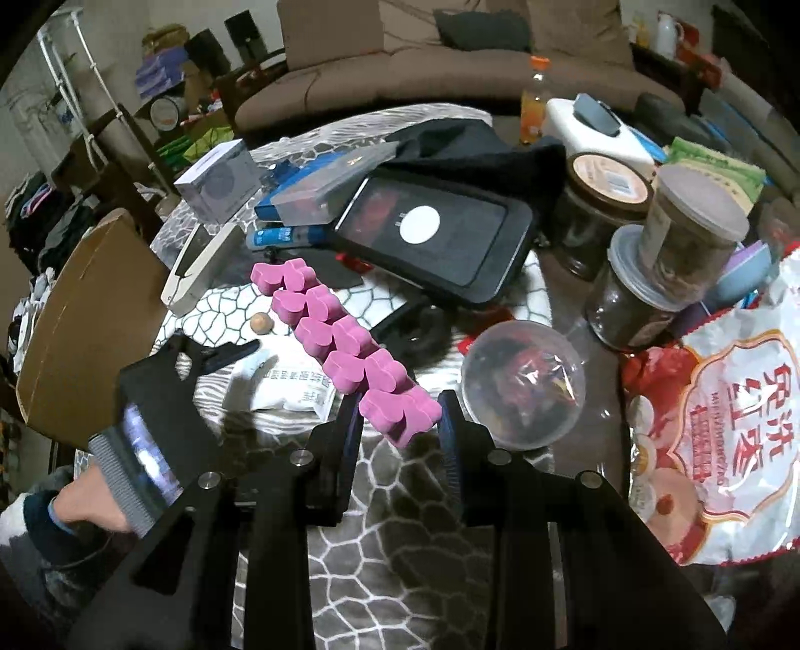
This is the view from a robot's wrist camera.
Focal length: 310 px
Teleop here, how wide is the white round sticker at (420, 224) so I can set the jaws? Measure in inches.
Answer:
About 1.5 inches across.
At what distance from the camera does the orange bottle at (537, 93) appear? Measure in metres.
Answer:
About 0.343 metres.
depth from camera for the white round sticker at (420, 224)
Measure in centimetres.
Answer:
That's 25.8 centimetres.
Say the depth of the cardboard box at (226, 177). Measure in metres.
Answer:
Maybe 0.409 metres.
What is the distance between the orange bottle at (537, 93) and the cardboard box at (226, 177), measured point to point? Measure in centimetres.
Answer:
51.4 centimetres or so.
